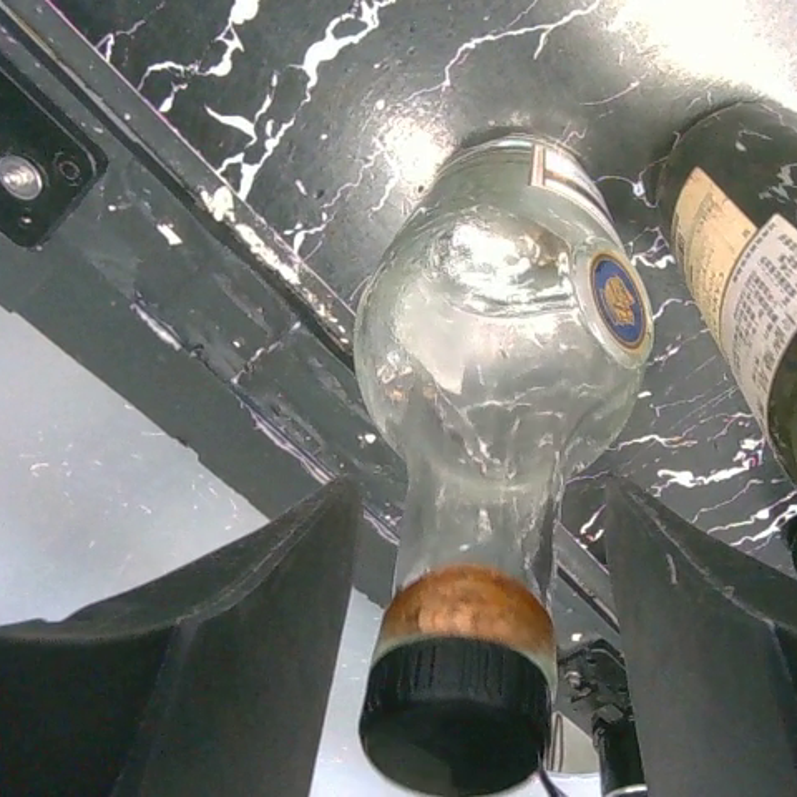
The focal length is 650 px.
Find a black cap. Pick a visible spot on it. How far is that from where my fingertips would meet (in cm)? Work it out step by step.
Where the fingertips would meet: pixel (480, 491), depth ~ 14.9 cm
Black cap: pixel (455, 714), depth ~ 8.8 cm
Forward = object depth - fingertip depth = 8.8 - 14.9 = -6.1 cm
Right of the fingertips ~ -0.3 cm
Down from the fingertips ~ 2.2 cm
Distance = sqrt(forward**2 + right**2 + down**2) = sqrt((-6.1)**2 + (-0.3)**2 + 2.2**2) = 6.5 cm
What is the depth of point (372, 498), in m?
0.405
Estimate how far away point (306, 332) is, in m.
0.350
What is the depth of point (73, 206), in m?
0.317
